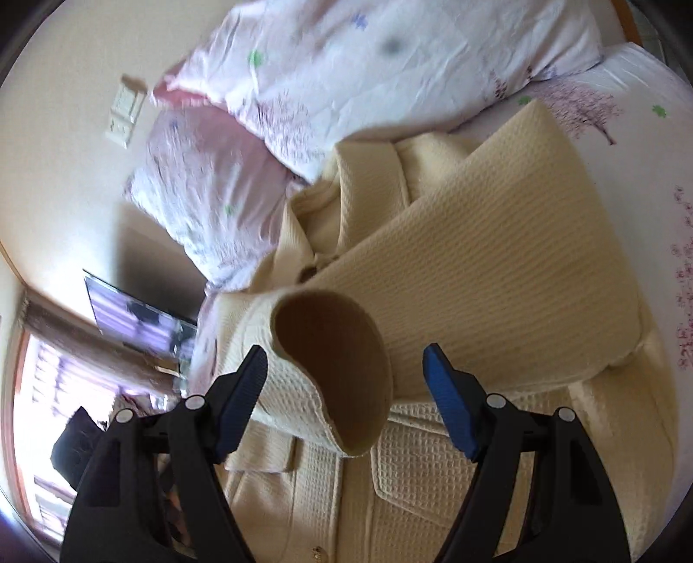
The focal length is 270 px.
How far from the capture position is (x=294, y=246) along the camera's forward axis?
1.118 feet

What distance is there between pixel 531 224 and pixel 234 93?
352mm

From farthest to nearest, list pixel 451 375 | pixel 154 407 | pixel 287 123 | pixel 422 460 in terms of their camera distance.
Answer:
pixel 154 407 > pixel 287 123 > pixel 422 460 > pixel 451 375

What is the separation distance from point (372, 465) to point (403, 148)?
300 mm

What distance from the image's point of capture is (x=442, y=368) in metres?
0.09

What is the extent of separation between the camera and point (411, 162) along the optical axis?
24.8cm

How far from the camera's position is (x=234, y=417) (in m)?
0.08

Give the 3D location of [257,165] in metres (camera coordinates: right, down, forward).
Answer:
(-0.148, -0.197, 0.396)

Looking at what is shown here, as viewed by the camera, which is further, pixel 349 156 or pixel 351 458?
pixel 349 156

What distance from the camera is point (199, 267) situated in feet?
2.00

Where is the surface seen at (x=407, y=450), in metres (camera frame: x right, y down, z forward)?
(0.043, 0.116, 0.155)

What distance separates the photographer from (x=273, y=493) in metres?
0.22

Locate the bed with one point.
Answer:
[641,87]

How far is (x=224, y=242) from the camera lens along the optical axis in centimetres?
48.6

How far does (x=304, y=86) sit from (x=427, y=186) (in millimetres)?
185

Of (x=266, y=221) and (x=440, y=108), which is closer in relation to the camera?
(x=440, y=108)

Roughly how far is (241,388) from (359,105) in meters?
0.29

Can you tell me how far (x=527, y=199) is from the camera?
11.8 centimetres
